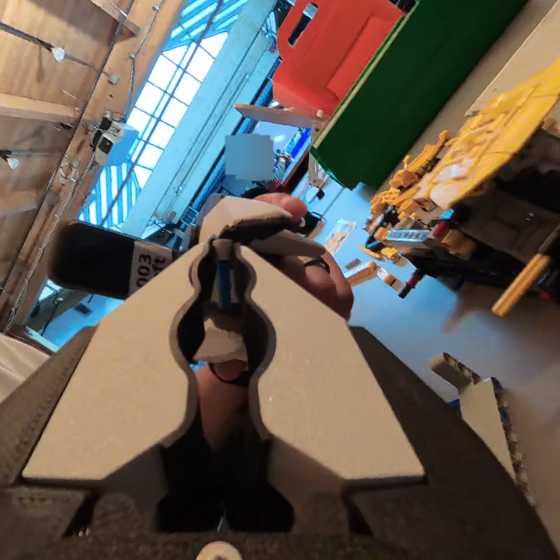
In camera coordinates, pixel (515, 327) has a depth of 0.198 metres.
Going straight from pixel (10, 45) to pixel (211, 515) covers 4.532 metres.
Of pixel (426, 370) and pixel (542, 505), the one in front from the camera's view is pixel (542, 505).
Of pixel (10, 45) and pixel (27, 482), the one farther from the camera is pixel (10, 45).
